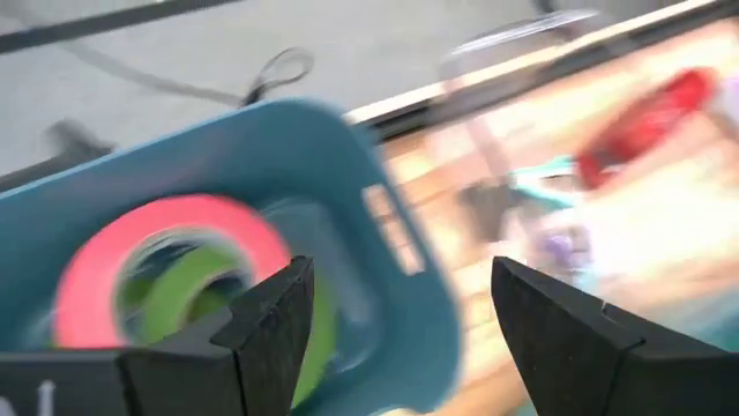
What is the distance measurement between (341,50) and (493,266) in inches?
54.83

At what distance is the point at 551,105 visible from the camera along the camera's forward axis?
0.391 metres

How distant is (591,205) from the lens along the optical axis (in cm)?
36.6

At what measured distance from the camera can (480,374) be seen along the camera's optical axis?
0.305m

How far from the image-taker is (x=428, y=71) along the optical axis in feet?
4.600

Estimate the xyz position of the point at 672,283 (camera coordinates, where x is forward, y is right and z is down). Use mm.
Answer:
(357, 290, 70)

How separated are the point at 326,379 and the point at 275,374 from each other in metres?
0.226

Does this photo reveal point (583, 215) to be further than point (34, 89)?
No

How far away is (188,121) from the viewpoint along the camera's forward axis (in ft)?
3.887

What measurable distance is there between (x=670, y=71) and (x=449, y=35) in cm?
116.7

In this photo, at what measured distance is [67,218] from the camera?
204mm

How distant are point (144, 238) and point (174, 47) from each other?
1.276m

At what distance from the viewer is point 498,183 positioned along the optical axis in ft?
0.992

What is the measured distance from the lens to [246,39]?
4.241 feet

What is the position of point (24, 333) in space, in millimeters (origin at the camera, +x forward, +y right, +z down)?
(254, -239, 83)

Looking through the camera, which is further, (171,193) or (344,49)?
(344,49)

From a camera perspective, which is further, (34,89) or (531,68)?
(34,89)

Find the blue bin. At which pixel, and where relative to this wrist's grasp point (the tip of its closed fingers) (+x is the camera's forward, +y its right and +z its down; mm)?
(335,208), offset (190, -40, -22)
